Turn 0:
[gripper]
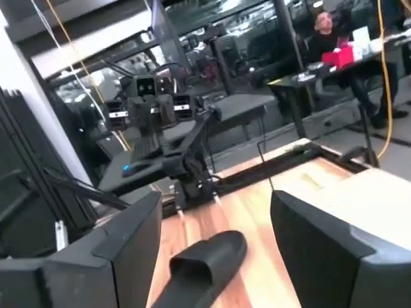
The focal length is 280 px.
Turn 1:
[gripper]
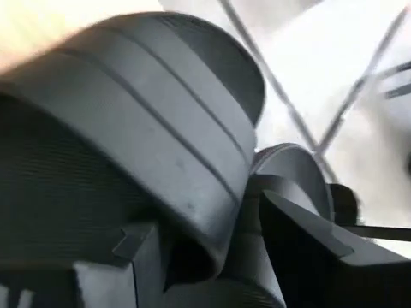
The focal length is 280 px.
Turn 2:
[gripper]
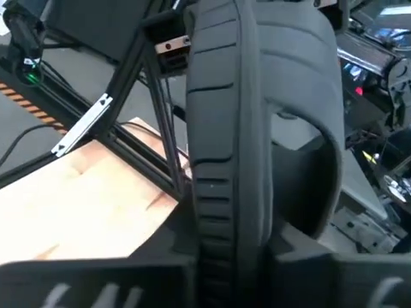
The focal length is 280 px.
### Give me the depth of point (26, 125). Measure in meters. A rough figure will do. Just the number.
0.5

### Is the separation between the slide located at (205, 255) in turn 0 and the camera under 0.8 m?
Yes

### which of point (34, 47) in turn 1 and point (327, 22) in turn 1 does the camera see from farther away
point (327, 22) in turn 1

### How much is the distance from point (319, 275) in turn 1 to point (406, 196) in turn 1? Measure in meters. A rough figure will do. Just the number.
3.2

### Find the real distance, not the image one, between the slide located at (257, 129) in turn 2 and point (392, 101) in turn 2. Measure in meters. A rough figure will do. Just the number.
0.5

